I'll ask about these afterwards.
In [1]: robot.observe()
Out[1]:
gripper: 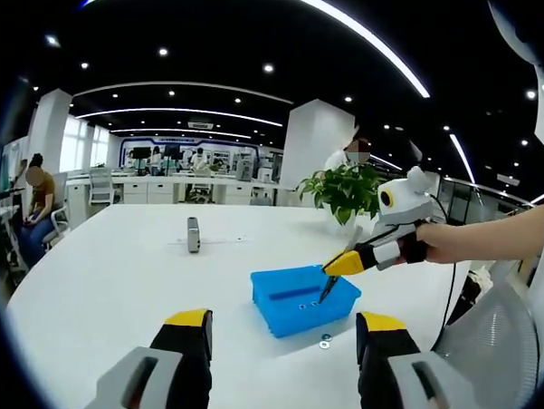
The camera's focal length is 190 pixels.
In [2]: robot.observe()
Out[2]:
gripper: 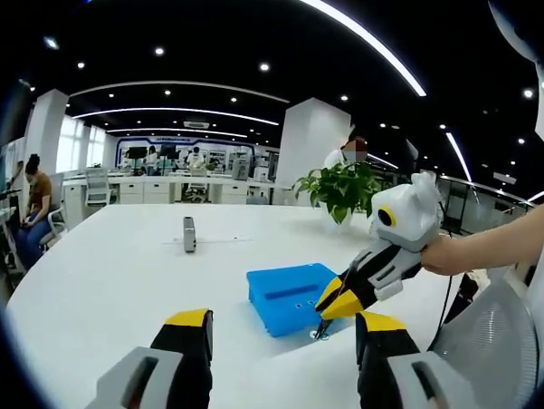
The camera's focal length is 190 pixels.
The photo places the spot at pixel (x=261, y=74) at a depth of 2.79 m.
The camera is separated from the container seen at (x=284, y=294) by 0.33 m.
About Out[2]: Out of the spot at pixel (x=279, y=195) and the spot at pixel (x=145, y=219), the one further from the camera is the spot at pixel (x=279, y=195).
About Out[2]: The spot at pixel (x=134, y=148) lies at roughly 3.95 m from the camera.
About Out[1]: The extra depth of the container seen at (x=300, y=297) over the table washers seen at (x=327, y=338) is 0.10 m.
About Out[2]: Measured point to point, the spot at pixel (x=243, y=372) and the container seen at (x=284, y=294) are 0.19 m apart.
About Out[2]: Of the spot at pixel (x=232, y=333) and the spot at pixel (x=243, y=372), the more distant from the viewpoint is the spot at pixel (x=232, y=333).
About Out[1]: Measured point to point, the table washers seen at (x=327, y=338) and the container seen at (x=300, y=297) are 0.11 m apart.
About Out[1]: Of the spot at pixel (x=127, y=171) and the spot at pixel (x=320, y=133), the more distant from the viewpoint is the spot at pixel (x=127, y=171).
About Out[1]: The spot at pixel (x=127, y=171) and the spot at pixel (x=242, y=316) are 5.56 m apart.
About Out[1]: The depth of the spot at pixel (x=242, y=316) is 0.27 m.
